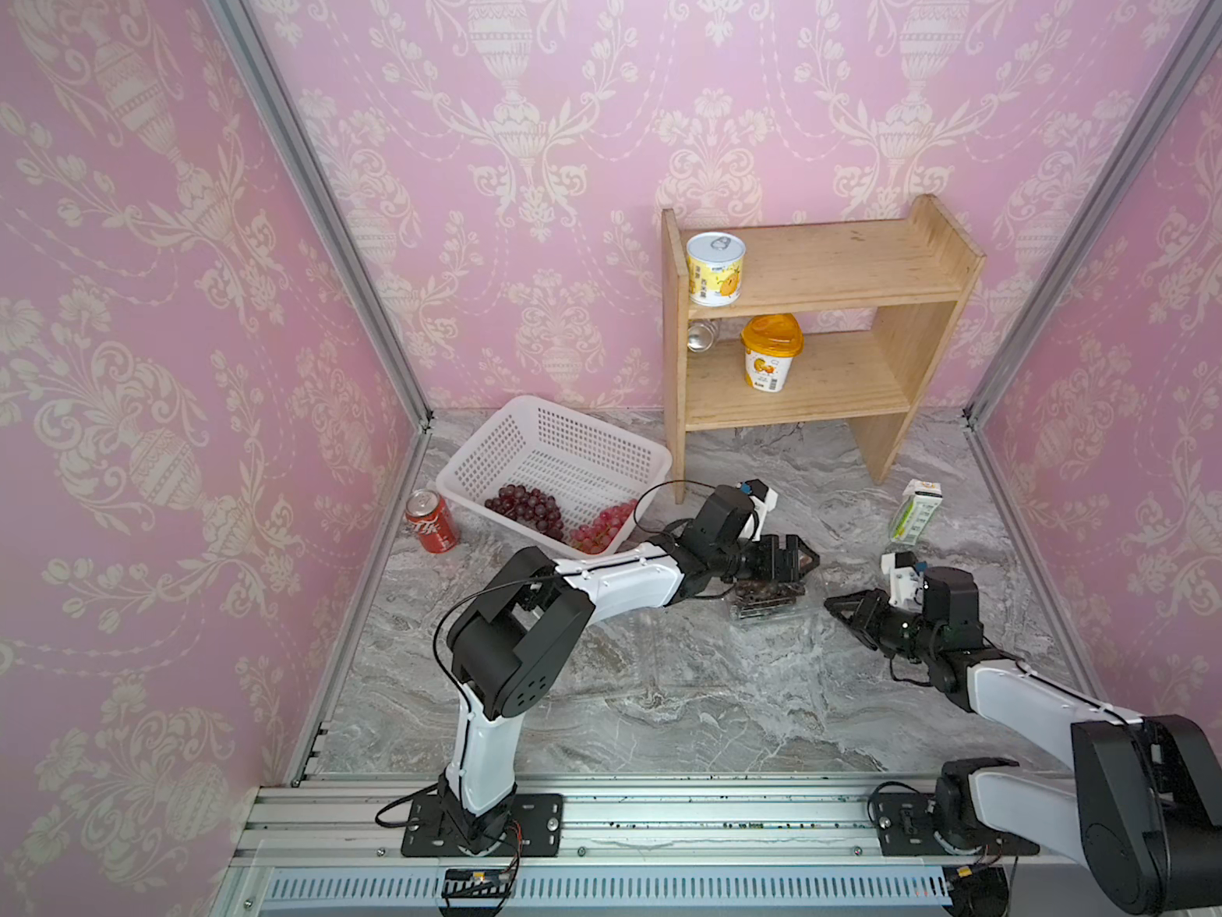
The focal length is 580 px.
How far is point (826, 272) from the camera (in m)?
0.81
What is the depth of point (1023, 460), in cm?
112.9
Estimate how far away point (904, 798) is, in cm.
76.7
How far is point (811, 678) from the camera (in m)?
0.88
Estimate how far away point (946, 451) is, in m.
1.17
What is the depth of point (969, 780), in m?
0.65
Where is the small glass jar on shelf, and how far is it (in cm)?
(702, 333), 96.4 cm
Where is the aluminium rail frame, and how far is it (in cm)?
(801, 840), 74.6 cm
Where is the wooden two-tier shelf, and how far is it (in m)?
(841, 324), 1.095 m
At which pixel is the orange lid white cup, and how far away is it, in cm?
(771, 342), 89.5 cm
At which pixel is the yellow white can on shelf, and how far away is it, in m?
(715, 274), 0.722 m
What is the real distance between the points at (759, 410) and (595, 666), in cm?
48.0
